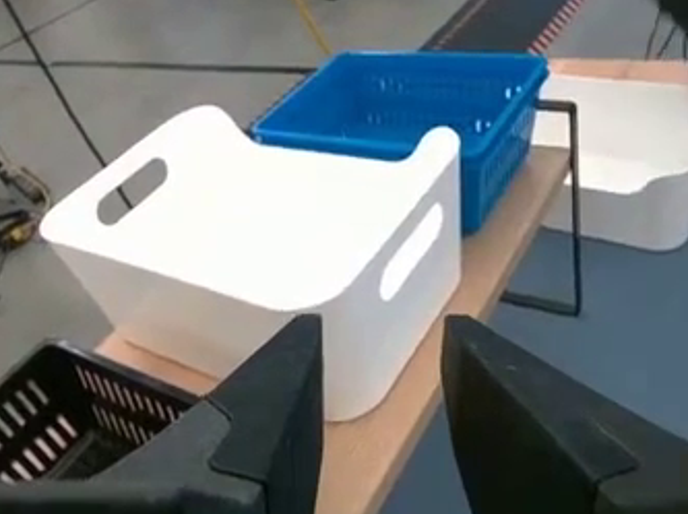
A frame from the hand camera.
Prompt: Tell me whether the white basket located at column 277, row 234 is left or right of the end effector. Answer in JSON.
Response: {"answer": "left"}

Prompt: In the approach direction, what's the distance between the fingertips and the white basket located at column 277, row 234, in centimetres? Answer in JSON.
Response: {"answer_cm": 30.1}

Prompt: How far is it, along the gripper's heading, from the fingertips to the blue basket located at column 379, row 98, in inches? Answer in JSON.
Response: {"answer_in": 15.3}

